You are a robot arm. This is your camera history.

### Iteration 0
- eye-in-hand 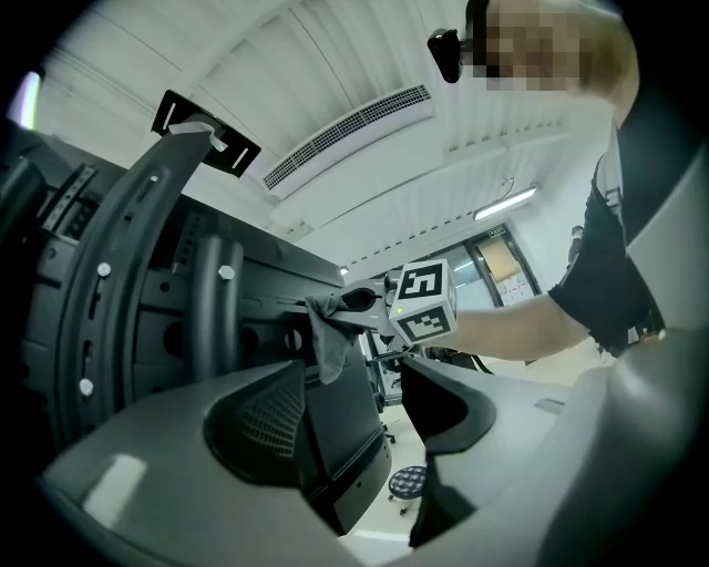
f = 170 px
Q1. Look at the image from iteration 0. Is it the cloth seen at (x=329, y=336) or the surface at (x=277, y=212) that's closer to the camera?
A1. the cloth seen at (x=329, y=336)

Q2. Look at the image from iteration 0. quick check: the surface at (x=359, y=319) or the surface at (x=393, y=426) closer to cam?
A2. the surface at (x=359, y=319)


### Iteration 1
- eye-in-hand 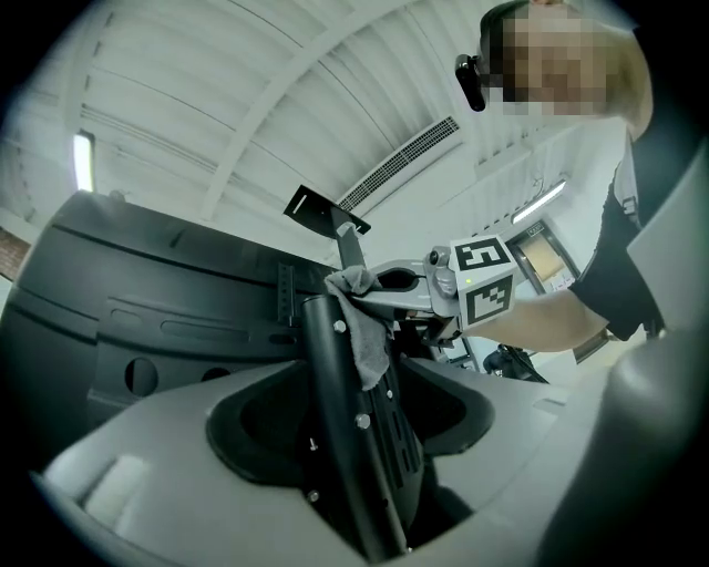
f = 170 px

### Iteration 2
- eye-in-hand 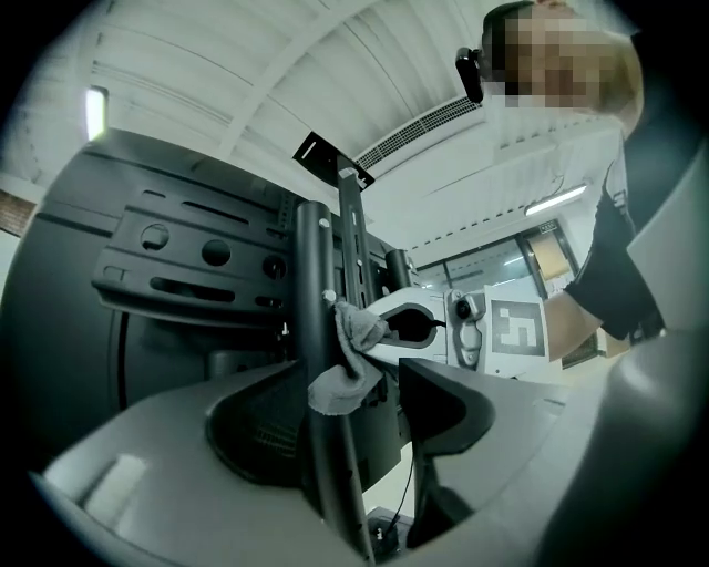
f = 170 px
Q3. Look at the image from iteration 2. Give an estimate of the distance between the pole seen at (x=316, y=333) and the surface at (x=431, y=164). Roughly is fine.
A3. approx. 1.7 meters

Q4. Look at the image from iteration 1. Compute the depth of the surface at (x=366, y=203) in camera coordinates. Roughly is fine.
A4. approx. 1.4 meters

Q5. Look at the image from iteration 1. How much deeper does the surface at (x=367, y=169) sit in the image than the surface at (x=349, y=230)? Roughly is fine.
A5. approx. 1.0 meters

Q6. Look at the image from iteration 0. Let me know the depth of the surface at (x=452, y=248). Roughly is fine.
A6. approx. 3.3 meters

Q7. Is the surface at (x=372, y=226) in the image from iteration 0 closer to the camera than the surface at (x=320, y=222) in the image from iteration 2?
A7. no

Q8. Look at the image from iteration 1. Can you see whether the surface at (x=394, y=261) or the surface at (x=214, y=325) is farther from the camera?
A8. the surface at (x=394, y=261)

